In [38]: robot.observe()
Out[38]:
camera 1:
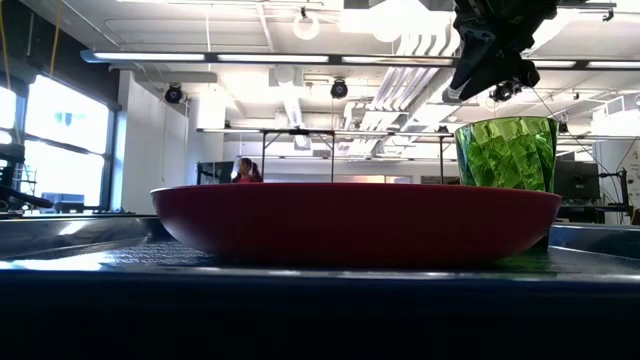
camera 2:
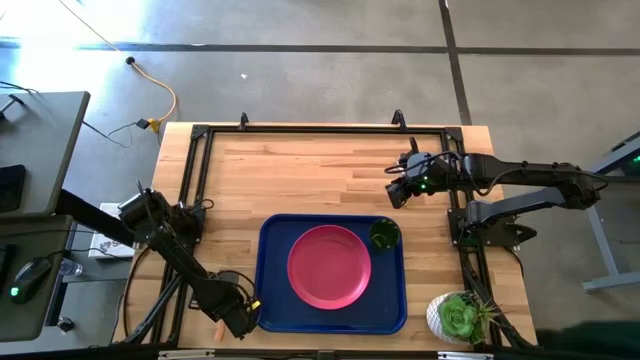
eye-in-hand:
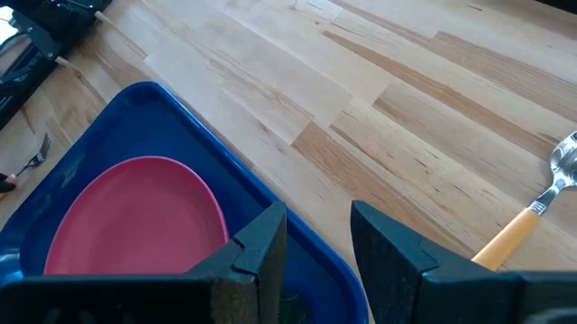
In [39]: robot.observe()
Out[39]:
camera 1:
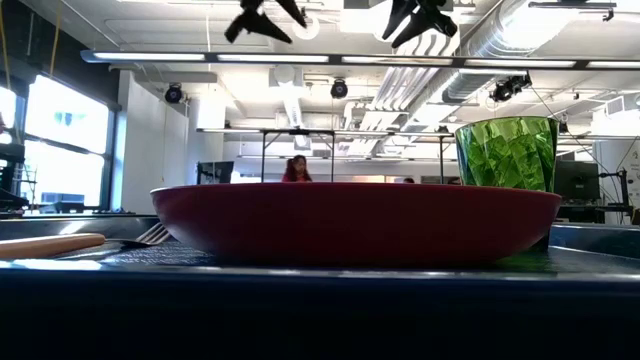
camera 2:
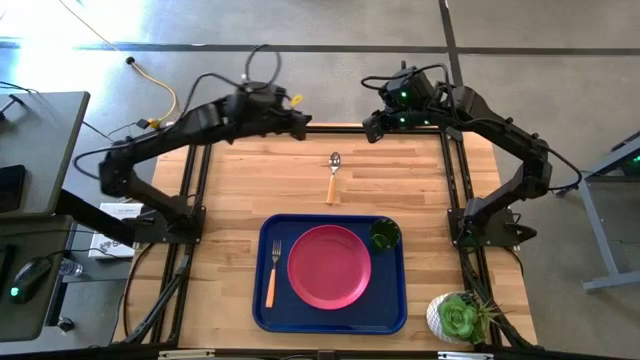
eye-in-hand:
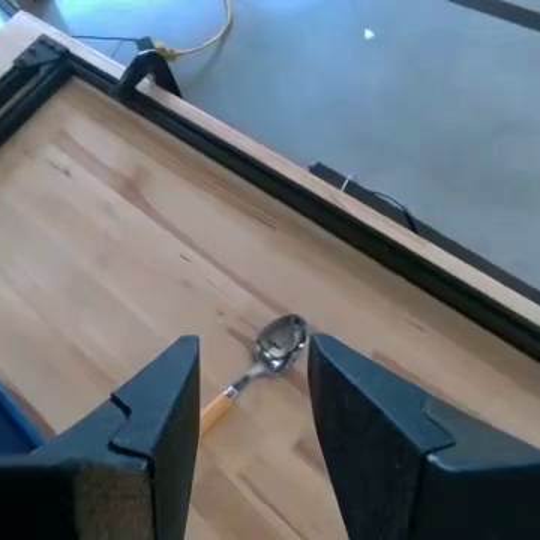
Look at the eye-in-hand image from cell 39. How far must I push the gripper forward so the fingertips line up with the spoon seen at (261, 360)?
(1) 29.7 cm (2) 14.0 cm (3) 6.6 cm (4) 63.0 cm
(1)
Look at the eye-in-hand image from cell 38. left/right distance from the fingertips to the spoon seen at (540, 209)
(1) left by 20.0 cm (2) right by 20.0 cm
(2)
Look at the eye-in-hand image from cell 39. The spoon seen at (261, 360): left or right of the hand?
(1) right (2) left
(1)
